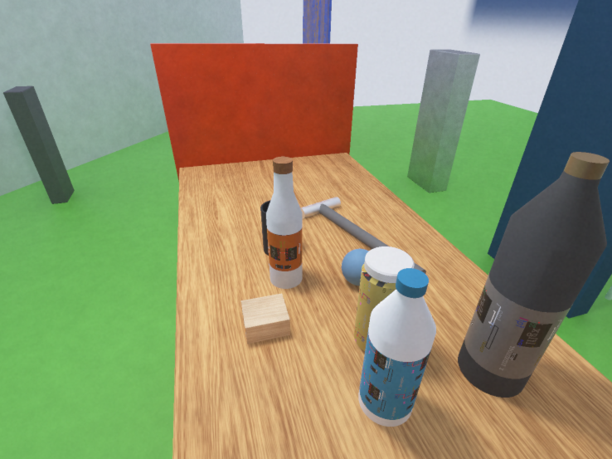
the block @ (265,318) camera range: 20.2 inches
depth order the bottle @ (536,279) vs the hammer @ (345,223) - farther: The hammer
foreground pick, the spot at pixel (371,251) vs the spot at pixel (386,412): The spot at pixel (386,412)
